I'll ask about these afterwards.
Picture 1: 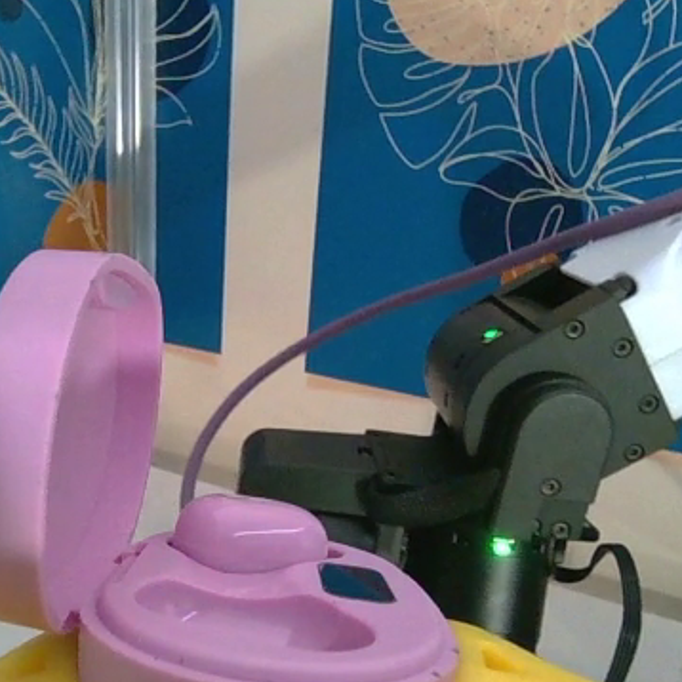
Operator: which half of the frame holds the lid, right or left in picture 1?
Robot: left
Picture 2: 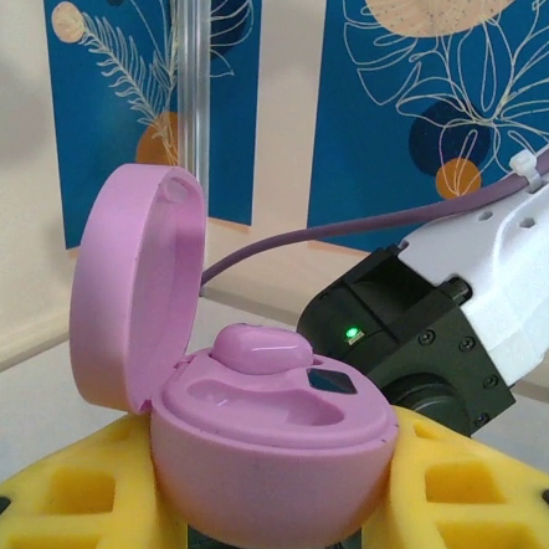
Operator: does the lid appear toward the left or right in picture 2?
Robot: left
